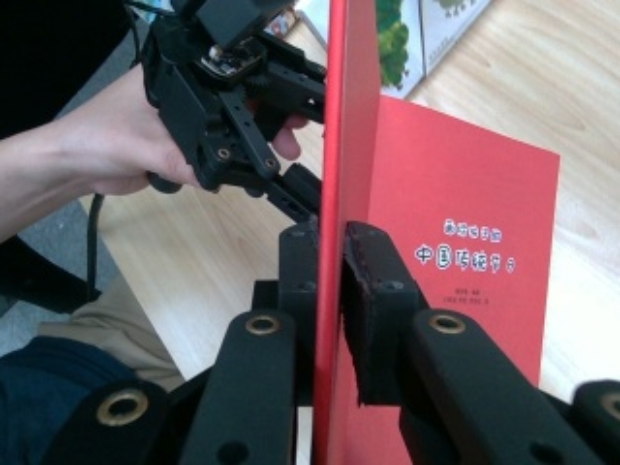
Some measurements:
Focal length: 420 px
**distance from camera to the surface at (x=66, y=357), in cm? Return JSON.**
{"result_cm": 41.5}

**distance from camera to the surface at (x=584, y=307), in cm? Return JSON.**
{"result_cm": 32.5}

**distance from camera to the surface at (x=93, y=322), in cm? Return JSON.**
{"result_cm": 46.5}

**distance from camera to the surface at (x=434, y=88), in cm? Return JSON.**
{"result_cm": 40.1}

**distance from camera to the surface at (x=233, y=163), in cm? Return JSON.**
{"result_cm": 18.9}

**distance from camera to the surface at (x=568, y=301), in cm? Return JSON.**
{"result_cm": 32.9}

